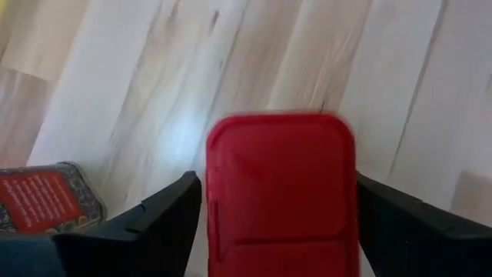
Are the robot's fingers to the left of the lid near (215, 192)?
nope
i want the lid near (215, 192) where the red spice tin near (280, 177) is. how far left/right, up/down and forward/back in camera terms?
right: 0.9 inches, up: 0.2 inches, back: 0.0 inches
